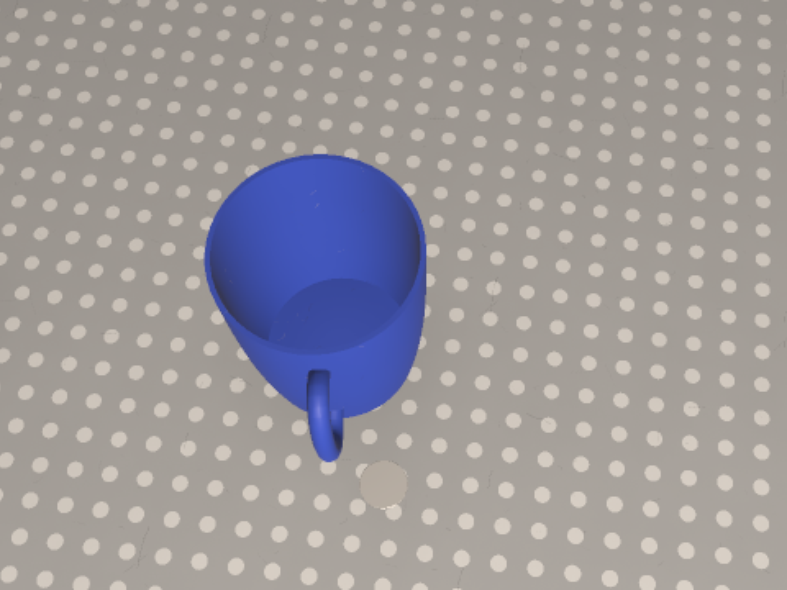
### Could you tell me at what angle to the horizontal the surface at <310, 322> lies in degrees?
Roughly 0°.

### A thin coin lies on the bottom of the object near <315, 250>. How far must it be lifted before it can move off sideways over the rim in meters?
Roughly 0.12 m.

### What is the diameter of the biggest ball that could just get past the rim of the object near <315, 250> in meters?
Roughly 0.09 m.

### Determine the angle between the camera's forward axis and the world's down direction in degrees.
Roughly 23°.

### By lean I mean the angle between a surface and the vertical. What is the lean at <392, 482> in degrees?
Roughly 90°.

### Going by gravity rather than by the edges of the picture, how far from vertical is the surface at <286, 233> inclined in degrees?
Roughly 3°.

